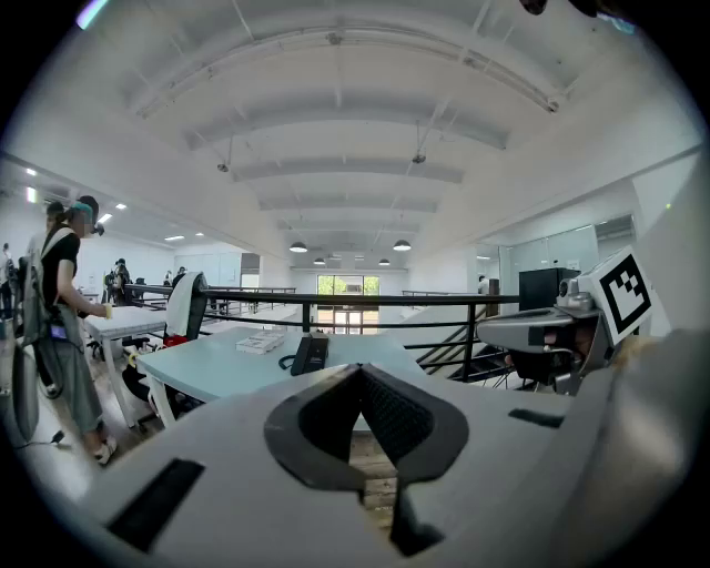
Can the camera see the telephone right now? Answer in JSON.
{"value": true}
